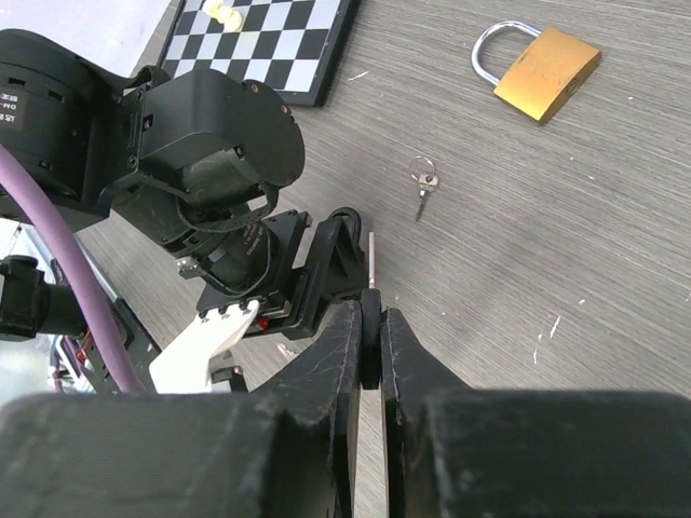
Depth of point (x=15, y=226) minus depth of point (x=56, y=60)? A rough figure will do.
0.60 metres
Depth of point (x=490, y=49) minus depth of point (x=86, y=149)? A rough figure will do.
0.16 metres
Depth of point (x=54, y=268) minus depth of point (x=284, y=217)? A rough figure will do.
0.36 metres
